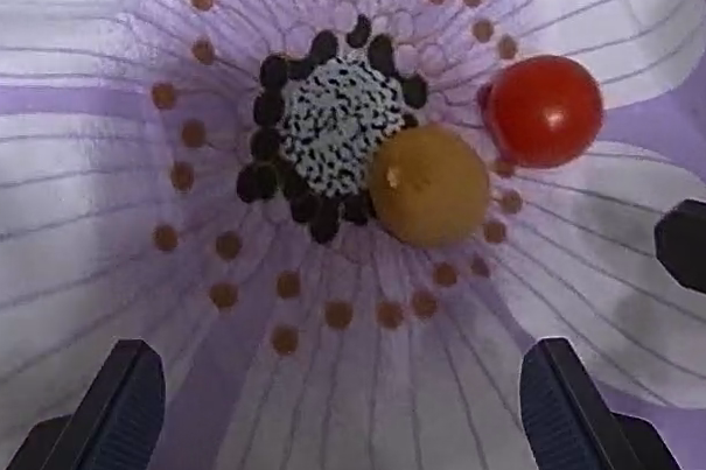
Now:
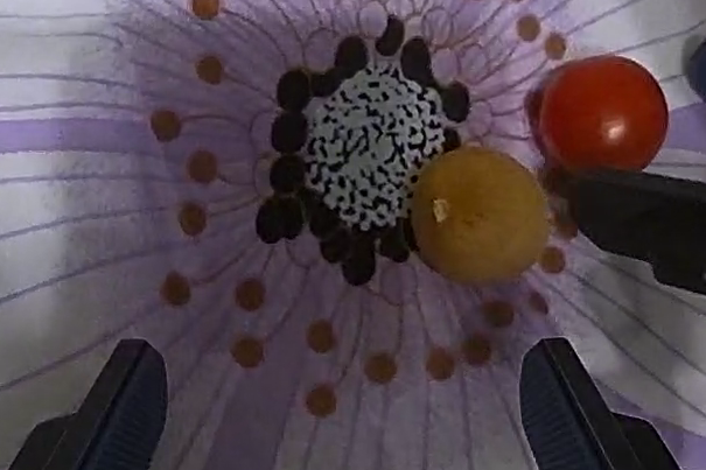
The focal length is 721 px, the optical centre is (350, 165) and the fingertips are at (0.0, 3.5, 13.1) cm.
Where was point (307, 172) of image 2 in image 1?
[282, 143]
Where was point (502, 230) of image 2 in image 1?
[448, 200]
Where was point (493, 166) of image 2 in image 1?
[441, 143]
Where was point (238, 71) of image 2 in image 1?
[227, 55]
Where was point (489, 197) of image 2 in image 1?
[436, 169]
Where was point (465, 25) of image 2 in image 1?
[426, 25]
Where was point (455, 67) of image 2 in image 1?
[416, 61]
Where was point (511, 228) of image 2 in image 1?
[457, 199]
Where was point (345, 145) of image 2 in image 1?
[316, 122]
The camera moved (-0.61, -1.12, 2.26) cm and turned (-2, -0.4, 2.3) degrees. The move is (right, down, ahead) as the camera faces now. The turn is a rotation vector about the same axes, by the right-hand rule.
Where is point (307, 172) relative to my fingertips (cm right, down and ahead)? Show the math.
In image 1: (282, 143)
Lens distortion: small
With the camera's turn undone = (282, 143) rotated by (2, 0.4, -2.3) degrees = (286, 120)
Shift in y = 120 - 172 = -52 px
Pixels from centre = 120 - 165 = -45 px
Depth = (focal length * move down - pixels from centre * move ahead) / shift = (721 * (-1.12) - (-45) * 2.26) / (-52) = (-807.52 - (-101.7)) / (-52) = -705.82 / (-52) = 13.6 cm
Right of the camera = (x - centre x) * depth / focal length = (307 - 350) * 13.6 / 721 = -0.8 cm
Down from the camera = (y - centre y) * depth / focal length = (172 - 165) * 13.6 / 721 = 0.1 cm
Offset = (right, down, depth) - fingertips = (-0.8, 0.1, 13.6) - (0.0, 3.5, 13.1) = (-0.8, -3.4, 0.5) cm
Would closing now pinch that exact spot? no
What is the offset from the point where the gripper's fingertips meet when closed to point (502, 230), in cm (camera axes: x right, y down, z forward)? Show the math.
In image 1: (448, 200)
Lens distortion: small
With the camera's turn undone = (448, 200) rotated by (2, 0.4, -2.3) degrees = (454, 171)
Shift in y = 171 - 230 = -59 px
Pixels from centre = 171 - 165 = 6 px
Depth = (focal length * move down - pixels from centre * move ahead) / shift = (721 * (-1.12) - 6 * 2.26) / (-59) = (-807.52 - 13.56) / (-59) = -821.08 / (-59) = 13.9 cm
Right of the camera = (x - centre x) * depth / focal length = (502 - 350) * 13.9 / 721 = 2.9 cm
Down from the camera = (y - centre y) * depth / focal length = (230 - 165) * 13.9 / 721 = 1.3 cm
Offset = (right, down, depth) - fingertips = (2.9, 1.3, 13.9) - (0.0, 3.5, 13.1) = (2.9, -2.2, 0.8) cm
Would closing now pinch that exact spot? no
